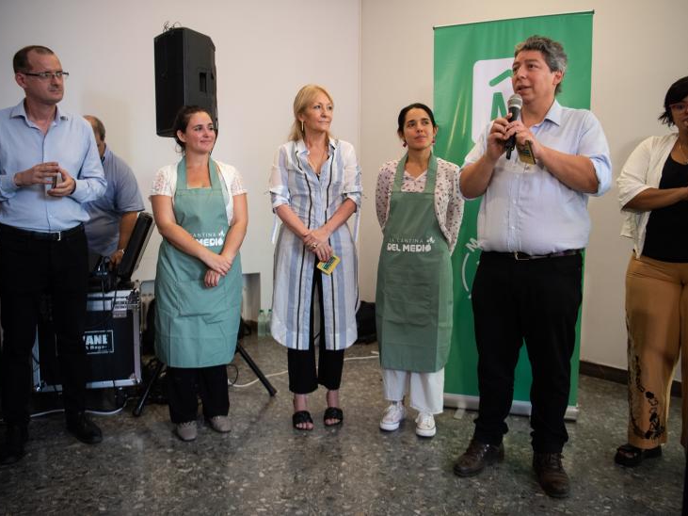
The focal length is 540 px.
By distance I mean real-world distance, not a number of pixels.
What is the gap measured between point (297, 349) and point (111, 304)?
107cm

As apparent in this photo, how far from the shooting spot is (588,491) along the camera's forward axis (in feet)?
6.66

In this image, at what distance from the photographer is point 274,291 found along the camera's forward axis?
2606 millimetres

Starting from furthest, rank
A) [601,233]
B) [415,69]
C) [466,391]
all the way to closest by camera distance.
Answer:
[415,69]
[601,233]
[466,391]

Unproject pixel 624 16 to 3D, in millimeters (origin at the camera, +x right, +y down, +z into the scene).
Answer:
(1716, -1477, 3283)

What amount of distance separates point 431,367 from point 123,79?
297cm

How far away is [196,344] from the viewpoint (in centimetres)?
246

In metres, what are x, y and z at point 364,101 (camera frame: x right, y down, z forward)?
(0.19, -1.41, 4.88)

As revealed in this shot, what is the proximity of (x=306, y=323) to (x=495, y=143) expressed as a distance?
1197 mm

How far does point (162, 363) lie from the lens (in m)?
2.78

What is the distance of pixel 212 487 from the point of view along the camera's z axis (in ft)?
6.89

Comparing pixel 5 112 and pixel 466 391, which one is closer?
pixel 5 112

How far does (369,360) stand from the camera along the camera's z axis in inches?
153

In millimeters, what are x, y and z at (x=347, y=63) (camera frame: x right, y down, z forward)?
(35, -1731, 4849)

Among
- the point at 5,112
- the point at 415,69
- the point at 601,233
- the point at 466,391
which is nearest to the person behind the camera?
the point at 5,112

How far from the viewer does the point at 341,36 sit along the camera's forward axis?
4.80m

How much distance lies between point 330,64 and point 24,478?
12.5 feet

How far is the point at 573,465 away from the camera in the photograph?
2.25 meters

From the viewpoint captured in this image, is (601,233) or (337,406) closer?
(337,406)

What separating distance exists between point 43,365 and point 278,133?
2.58m

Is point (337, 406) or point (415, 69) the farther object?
point (415, 69)

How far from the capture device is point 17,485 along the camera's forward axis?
6.98 ft

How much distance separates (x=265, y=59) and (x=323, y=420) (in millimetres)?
3024
